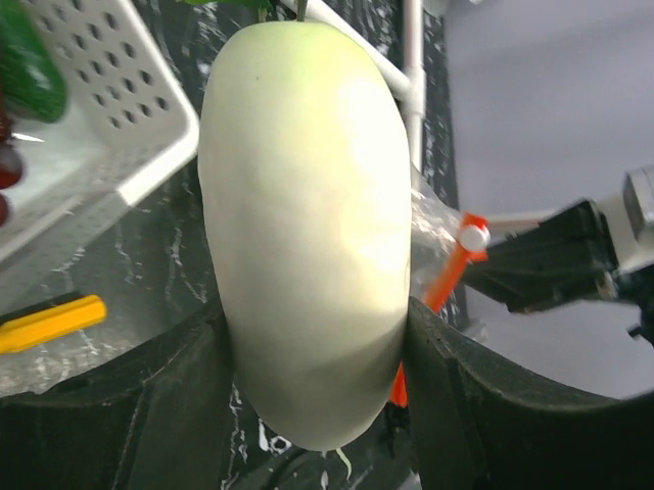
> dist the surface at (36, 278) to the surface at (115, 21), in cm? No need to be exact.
13 cm
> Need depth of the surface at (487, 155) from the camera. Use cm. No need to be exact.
82 cm
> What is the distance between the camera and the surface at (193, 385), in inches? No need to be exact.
4 in
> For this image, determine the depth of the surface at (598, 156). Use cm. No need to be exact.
71 cm
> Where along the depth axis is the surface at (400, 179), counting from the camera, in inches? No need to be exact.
4 in
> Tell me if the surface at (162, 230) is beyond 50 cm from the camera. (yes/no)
No
